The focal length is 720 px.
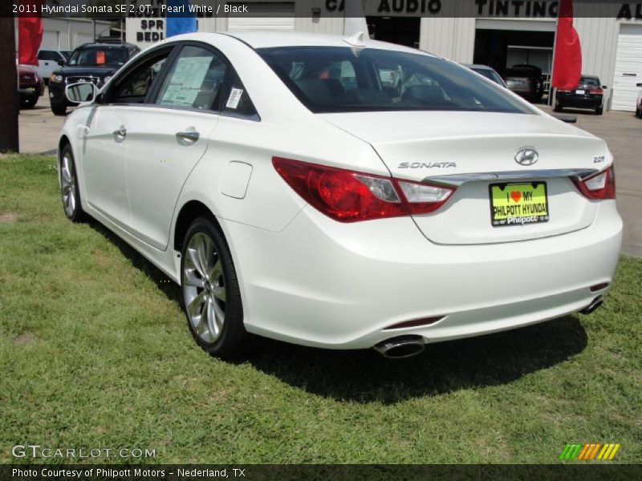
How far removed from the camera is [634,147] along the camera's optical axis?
15.2 metres

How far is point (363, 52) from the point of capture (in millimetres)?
3854

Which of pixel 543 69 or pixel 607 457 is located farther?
pixel 543 69

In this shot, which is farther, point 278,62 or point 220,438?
point 278,62

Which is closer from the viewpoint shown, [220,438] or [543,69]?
[220,438]

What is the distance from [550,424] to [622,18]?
2873 centimetres

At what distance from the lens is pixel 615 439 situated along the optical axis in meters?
2.92

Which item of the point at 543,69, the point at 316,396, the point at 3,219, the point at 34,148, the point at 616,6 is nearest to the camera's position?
the point at 316,396

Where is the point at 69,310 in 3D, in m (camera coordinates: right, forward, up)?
(-1.40, 4.04, -0.39)

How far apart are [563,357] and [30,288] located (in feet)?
10.2

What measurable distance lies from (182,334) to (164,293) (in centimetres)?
72

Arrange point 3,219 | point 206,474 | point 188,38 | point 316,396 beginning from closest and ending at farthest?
1. point 206,474
2. point 316,396
3. point 188,38
4. point 3,219

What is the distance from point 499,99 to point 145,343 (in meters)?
2.20

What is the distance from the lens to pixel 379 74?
3.65 m

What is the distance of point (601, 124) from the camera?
72.2 ft

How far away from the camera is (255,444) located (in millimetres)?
2797

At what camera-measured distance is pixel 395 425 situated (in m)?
2.97

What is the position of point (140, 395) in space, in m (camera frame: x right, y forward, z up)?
(-0.78, 3.12, -0.67)

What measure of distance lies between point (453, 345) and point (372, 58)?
5.10ft

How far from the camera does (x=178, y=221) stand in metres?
3.74

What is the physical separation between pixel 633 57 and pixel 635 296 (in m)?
27.0

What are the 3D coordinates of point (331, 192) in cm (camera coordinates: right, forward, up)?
(4, 278, 18)

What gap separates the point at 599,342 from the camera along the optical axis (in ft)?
12.7
